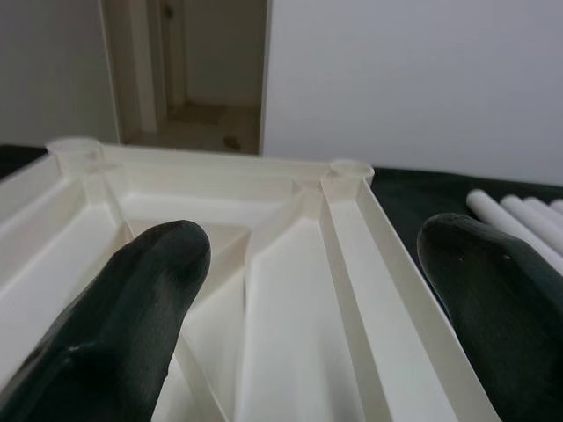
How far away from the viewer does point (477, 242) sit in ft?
0.255

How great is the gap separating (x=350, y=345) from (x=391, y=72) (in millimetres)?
393

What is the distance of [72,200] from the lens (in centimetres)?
33.3

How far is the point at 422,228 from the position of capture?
0.101 m

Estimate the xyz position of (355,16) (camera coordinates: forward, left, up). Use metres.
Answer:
(0.451, -0.091, 0.247)

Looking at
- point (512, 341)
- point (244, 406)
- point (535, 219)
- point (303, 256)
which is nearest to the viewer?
point (512, 341)

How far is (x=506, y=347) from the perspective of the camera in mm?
67

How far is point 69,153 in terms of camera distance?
0.347m

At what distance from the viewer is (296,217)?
35.2cm

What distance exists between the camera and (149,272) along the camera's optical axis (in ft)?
0.222

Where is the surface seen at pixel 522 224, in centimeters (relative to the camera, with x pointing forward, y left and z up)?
(40.5, -27.2, -1.6)

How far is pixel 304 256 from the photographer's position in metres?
0.303

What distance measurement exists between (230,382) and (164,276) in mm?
148

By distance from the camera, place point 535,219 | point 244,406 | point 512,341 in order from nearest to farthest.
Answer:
point 512,341 < point 244,406 < point 535,219

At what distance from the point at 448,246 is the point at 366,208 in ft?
0.782

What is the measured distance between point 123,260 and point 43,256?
0.262m

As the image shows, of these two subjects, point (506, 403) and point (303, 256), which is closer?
point (506, 403)

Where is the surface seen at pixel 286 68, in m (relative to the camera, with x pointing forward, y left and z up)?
(0.480, -0.003, 0.192)

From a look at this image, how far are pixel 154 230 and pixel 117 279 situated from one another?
0.073 ft

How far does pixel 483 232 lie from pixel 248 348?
0.174 m

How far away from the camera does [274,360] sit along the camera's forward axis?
21.3 centimetres

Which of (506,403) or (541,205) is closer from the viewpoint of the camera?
(506,403)

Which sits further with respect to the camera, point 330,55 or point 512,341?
point 330,55
